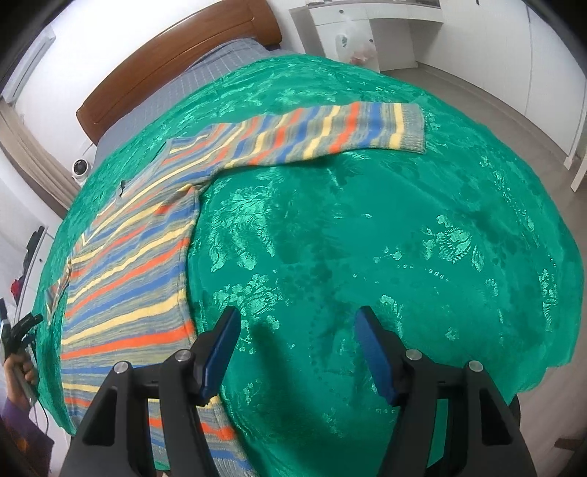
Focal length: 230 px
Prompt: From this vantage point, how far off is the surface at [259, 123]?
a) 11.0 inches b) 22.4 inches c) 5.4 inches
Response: a

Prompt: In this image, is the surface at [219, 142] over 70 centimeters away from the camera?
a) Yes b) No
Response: b

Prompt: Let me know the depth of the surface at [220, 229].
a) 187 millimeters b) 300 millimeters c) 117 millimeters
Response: a

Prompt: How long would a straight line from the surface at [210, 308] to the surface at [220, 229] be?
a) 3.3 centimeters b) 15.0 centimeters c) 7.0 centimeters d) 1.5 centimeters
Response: c

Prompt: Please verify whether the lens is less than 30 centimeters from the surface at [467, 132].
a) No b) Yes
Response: b

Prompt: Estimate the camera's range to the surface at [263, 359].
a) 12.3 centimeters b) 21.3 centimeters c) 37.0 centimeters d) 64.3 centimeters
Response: a

